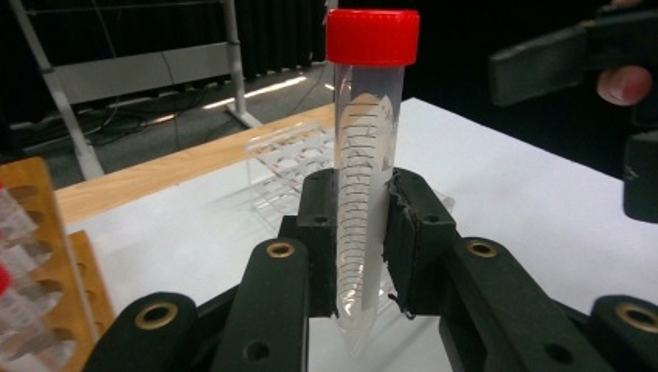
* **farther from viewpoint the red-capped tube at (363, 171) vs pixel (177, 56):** Pixel (177, 56).
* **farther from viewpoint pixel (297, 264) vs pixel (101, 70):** Pixel (101, 70).
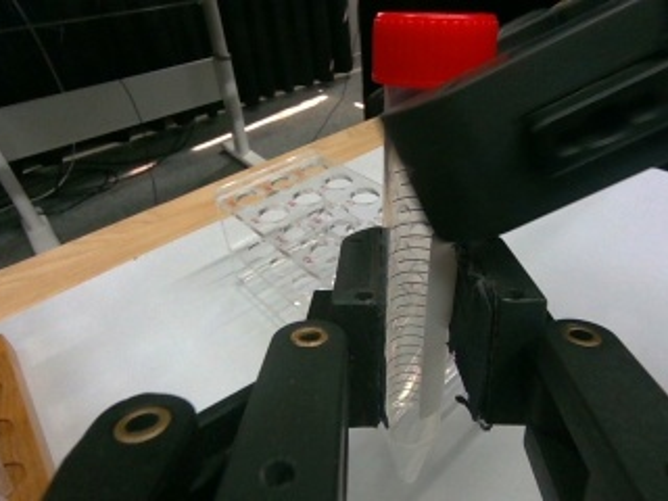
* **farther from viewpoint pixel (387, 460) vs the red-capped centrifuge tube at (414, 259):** Pixel (387, 460).
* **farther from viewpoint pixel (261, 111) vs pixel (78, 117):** Pixel (261, 111).
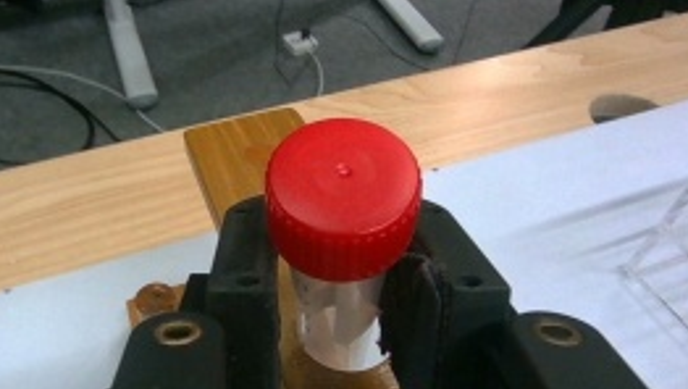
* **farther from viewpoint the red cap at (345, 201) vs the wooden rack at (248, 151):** The wooden rack.
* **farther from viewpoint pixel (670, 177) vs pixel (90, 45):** Pixel (90, 45).
